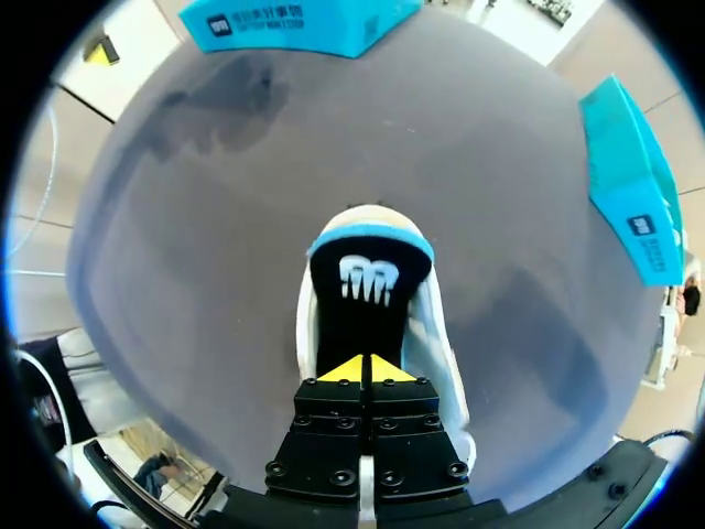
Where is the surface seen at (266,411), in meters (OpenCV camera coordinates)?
(-0.113, 0.156, 0.206)

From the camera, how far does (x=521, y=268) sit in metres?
0.220

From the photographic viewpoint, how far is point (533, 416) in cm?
22.0

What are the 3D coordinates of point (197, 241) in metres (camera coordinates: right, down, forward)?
(-0.189, -0.033, 0.206)

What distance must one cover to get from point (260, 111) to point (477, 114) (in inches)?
10.66

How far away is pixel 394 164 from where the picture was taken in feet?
0.707

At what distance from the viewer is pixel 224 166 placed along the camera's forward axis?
20.9 cm

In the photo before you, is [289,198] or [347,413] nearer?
[347,413]

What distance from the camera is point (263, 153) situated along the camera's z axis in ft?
0.691

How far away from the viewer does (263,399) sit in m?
0.206

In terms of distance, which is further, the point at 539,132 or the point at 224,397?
the point at 539,132

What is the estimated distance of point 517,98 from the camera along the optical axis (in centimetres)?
22.6

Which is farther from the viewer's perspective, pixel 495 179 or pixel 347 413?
pixel 495 179

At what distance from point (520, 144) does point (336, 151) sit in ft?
0.779

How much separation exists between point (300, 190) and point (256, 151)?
7.8cm

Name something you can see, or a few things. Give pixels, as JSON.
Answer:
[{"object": "black insole", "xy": [366, 291]}]

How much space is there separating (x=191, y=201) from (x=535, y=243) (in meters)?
0.411

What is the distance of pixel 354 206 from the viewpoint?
21.3 cm
